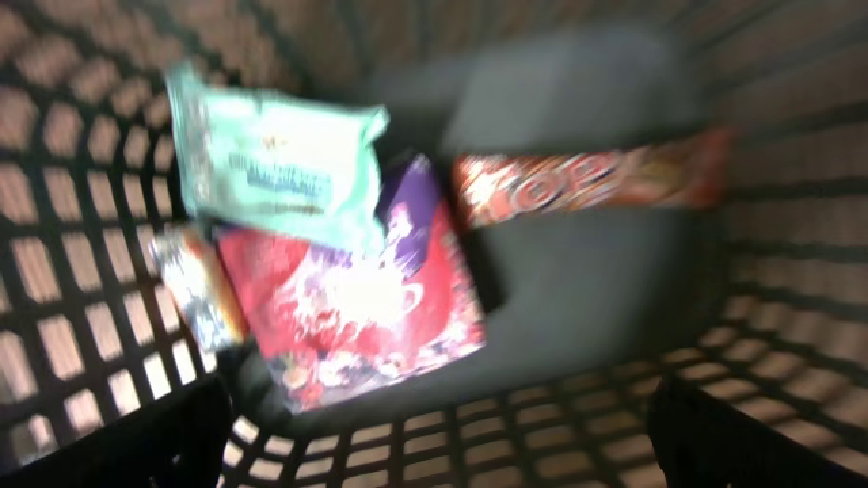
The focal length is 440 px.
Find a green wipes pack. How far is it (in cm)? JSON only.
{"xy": [273, 148], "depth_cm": 22.7}
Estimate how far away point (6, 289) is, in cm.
16.7
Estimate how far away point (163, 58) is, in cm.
20.8
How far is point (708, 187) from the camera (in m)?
0.293
